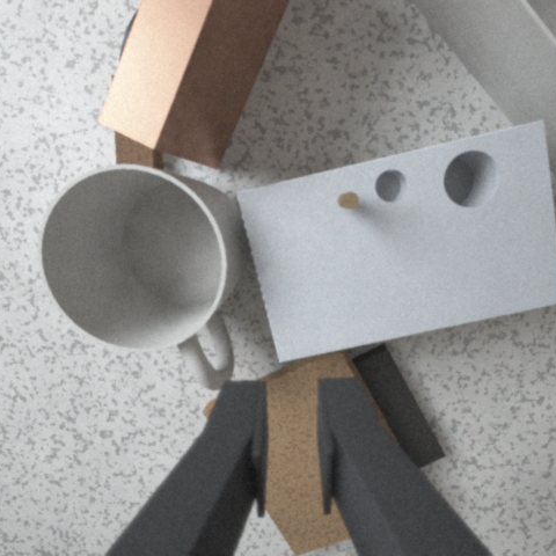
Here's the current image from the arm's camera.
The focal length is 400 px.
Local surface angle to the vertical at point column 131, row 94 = 90 degrees
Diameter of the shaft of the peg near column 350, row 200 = 0.006m
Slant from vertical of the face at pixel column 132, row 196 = 4 degrees
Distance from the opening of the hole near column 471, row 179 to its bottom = 0.030m
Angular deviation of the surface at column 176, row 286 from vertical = 90 degrees
